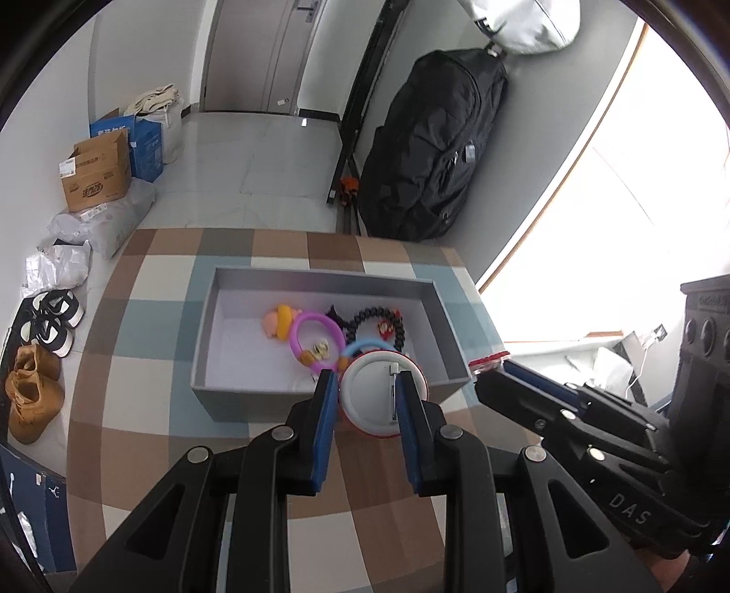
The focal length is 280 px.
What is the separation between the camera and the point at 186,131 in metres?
1.335

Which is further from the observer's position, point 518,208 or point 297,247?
point 518,208

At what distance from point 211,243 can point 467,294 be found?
31.6 cm

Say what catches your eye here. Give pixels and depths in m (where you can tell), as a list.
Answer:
- tabletop (137, 438)
- grey box (255, 401): 0.150 m
- round white badge (381, 394): 0.123 m

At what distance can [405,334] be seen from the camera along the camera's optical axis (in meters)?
0.266

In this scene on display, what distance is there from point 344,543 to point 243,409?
0.117 m

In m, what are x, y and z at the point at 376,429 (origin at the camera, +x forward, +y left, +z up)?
(0.115, -0.005, -0.051)

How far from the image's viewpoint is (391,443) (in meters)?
0.204

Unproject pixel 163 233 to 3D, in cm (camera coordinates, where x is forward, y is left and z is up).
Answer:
(26.1, 23.8, 9.2)

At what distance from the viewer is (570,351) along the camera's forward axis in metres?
1.057

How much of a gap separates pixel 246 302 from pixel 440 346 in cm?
16.4

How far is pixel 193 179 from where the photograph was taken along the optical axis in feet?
3.347

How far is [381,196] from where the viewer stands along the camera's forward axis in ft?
1.742

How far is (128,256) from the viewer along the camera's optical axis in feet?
0.743

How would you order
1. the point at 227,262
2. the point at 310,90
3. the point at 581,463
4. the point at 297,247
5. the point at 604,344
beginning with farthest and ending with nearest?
the point at 310,90 > the point at 604,344 > the point at 297,247 > the point at 227,262 > the point at 581,463

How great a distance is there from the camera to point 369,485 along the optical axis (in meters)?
0.178

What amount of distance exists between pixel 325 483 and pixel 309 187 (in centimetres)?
126.6
